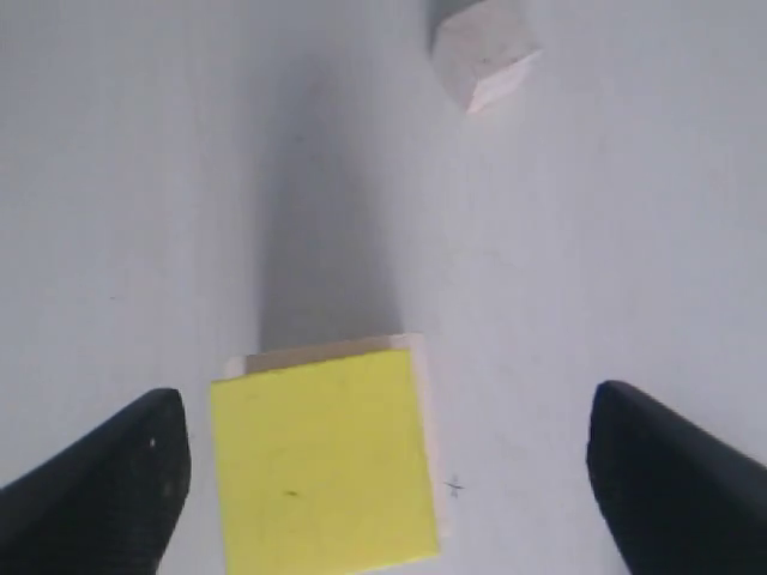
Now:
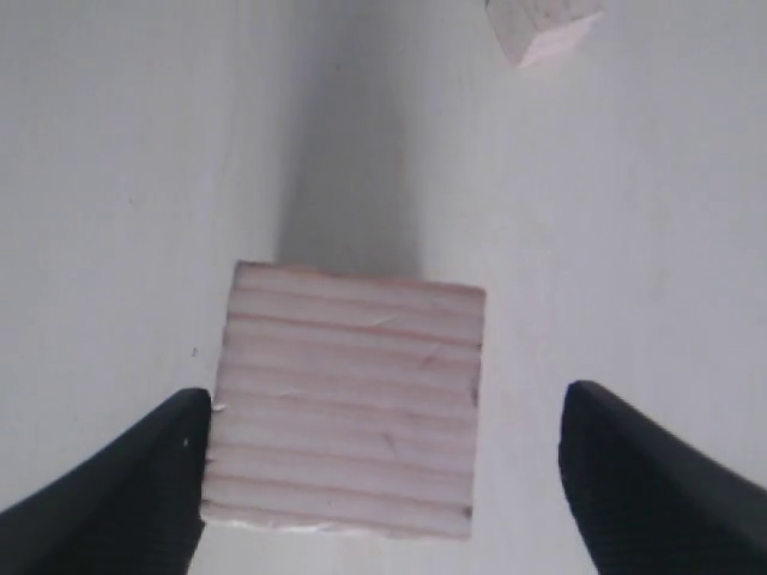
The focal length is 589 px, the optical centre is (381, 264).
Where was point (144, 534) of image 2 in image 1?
on the gripper
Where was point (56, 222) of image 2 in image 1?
[51, 327]
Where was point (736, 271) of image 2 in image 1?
[711, 272]
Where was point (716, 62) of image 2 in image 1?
[655, 77]
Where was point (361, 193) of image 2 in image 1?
[339, 253]
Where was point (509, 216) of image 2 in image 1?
[484, 252]
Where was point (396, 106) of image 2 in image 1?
[360, 165]
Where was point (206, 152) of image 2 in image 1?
[186, 238]
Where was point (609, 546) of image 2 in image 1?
on the gripper
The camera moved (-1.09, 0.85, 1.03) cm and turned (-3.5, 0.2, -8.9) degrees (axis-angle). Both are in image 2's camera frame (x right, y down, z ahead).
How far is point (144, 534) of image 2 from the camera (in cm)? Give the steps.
Same point in image 1: it moves with the camera, so can't triangulate
Depth by eye ≈ 8.6 cm
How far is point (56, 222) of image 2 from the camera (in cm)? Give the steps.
Same point in image 1: (51, 327)
Lens distortion: small
Corrected for the turn = (51, 327) rotated by (3.5, -0.2, 8.9) degrees = (46, 239)
Shift in y = 239 − 222 = 17 px
Pixels from centre = 239 − 264 = -25 px
Depth = (focal length × move down − pixels from centre × move ahead) / shift = (589 × 0.85 − (-25) × 1.03) / 17 = (500.65 − (-25.75)) / 17 = 526.4 / 17 = 31.0 cm
